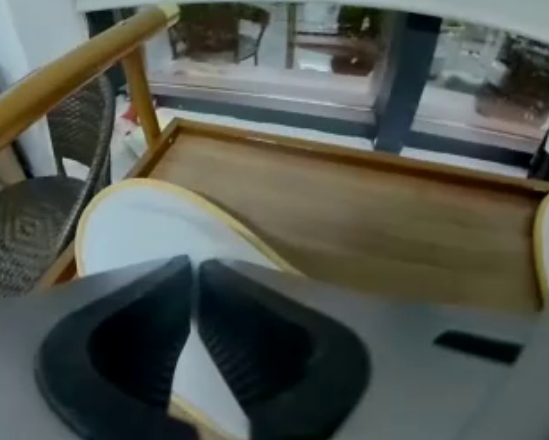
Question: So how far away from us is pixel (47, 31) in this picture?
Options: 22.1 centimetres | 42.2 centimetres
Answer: 42.2 centimetres

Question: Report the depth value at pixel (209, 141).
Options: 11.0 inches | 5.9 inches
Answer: 11.0 inches

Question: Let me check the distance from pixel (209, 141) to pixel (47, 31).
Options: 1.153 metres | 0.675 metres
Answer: 0.675 metres

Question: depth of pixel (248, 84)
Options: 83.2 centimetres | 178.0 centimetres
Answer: 83.2 centimetres

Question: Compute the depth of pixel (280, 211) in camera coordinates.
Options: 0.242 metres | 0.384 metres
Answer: 0.242 metres

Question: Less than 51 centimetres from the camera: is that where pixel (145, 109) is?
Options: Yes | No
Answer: Yes

